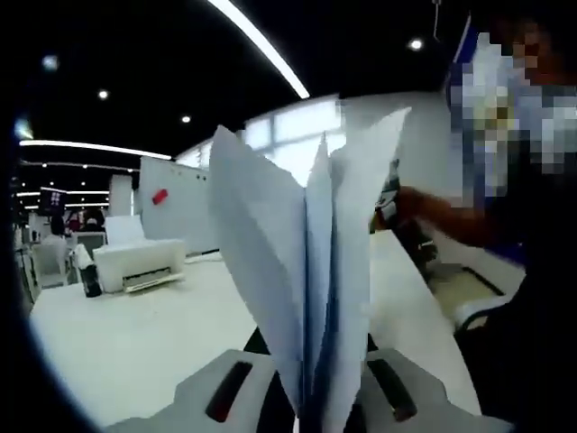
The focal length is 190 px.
true distance the point at [272, 113] to the point at [382, 335]	3.3m
range to the point at [272, 113]	2.8m
depth to the point at [227, 333]	0.3m
